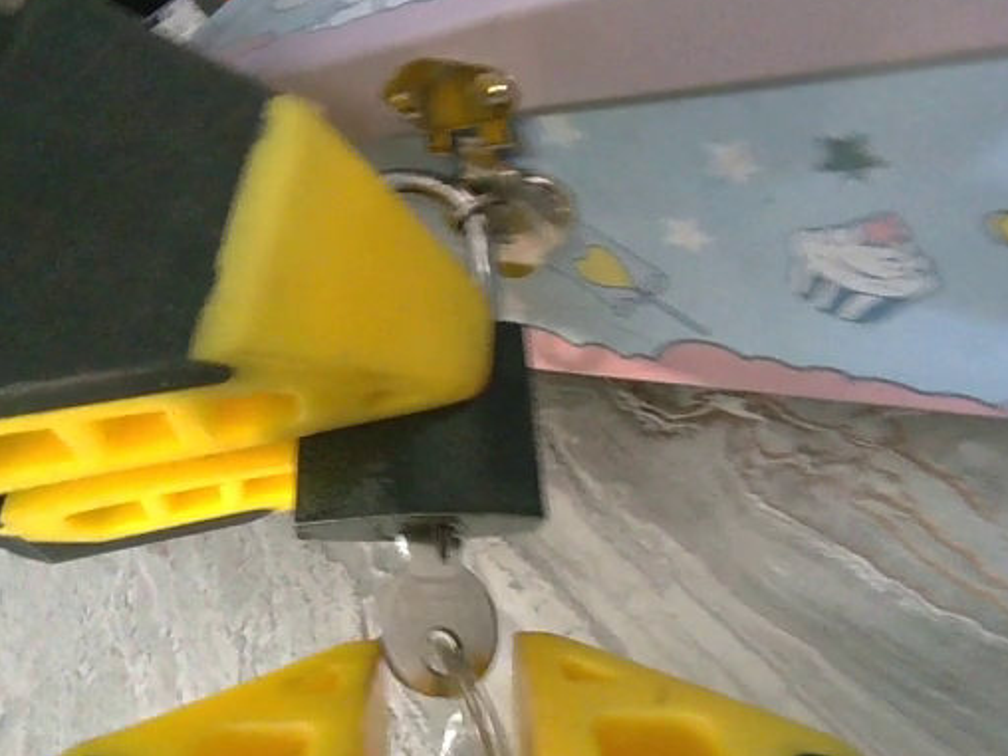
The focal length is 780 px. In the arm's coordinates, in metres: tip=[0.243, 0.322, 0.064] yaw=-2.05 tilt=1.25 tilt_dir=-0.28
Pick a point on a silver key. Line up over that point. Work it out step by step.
Silver key: pixel (433, 606)
Spot straight below the gripper: (455, 678)
Offset right in the picture ≈ -0.001 m
Offset up in the picture ≈ 0.008 m
Picture right, in the arm's axes = (cos(yaw), sin(yaw)) = (cos(-2.05), sin(-2.05)) = (-0.461, -0.887)
Picture up, in the arm's axes = (-sin(yaw), cos(yaw)) = (0.887, -0.461)
Move = offset right * picture right + offset up * picture up = -0.001 * (-0.461, -0.887) + 0.008 * (0.887, -0.461) = (0.008, -0.003) m
Target = tip + move = (0.243, 0.322) + (0.008, -0.003) = (0.251, 0.319) m
Distance to move = sqrt(0.008^2 + (-0.003)^2) = 0.009 m
Lined up already (within 0.02 m)? 0.009 < 0.02, so yes
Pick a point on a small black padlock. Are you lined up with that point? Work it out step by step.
Small black padlock: pixel (443, 453)
Spot straight below the gripper: (455, 678)
Offset right in the picture ≈ 0.008 m
Offset up in the picture ≈ 0.021 m
Picture right, in the arm's axes = (cos(yaw), sin(yaw)) = (cos(-2.05), sin(-2.05)) = (-0.461, -0.887)
Picture up, in the arm's axes = (-sin(yaw), cos(yaw)) = (0.887, -0.461)
Move = offset right * picture right + offset up * picture up = 0.008 * (-0.461, -0.887) + 0.021 * (0.887, -0.461) = (0.015, -0.017) m
Target = tip + move = (0.243, 0.322) + (0.015, -0.017) = (0.258, 0.305) m
Distance to move = sqrt(0.015^2 + (-0.017)^2) = 0.023 m
Lined up (within 0.02 m)? 0.023 >= 0.02, so no
